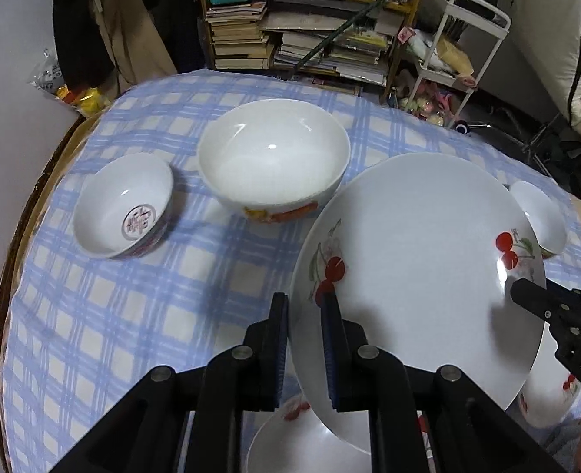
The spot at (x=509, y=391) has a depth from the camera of 11.6 centimetres.
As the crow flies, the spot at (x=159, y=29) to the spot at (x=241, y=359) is 104.3 centimetres.
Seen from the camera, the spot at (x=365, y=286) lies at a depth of 15.2 centimetres.
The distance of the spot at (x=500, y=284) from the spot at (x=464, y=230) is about 5.1 centimetres.
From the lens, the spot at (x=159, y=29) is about 64.1 centimetres away.
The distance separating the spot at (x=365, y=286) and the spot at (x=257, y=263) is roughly 11.5 centimetres.
